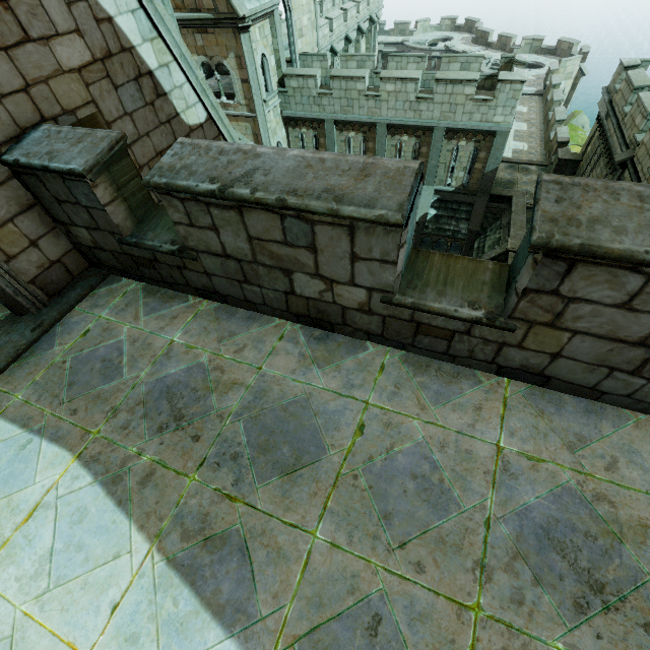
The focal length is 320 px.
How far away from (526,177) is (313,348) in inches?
954

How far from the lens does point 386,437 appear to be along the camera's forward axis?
298 centimetres

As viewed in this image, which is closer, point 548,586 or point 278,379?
point 548,586

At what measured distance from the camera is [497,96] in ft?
51.9

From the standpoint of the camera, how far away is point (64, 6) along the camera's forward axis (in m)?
3.76

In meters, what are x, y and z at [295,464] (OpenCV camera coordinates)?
(-0.27, 1.24, 2.89)

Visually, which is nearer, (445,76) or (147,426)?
(147,426)

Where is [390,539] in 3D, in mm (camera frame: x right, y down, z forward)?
(502, 1647, 2492)

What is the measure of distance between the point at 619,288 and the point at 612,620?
2.18m

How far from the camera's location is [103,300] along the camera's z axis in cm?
439

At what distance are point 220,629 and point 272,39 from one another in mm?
23494

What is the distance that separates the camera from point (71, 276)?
4559 millimetres

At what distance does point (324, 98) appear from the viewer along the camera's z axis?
1861cm

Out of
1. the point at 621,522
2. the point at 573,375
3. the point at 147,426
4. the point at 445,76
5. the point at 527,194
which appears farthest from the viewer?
the point at 527,194

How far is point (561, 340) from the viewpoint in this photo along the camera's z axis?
265 centimetres

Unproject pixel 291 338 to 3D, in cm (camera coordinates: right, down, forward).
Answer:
(-38, 16, 376)

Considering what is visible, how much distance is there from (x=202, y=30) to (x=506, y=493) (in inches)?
879

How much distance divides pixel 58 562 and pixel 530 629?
3478 mm

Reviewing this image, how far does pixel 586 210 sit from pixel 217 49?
20.9 m

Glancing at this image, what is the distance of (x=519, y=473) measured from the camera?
8.89 feet

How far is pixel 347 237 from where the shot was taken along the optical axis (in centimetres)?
264

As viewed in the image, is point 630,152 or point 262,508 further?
point 630,152

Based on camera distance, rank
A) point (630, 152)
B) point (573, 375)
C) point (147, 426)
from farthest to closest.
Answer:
1. point (630, 152)
2. point (147, 426)
3. point (573, 375)
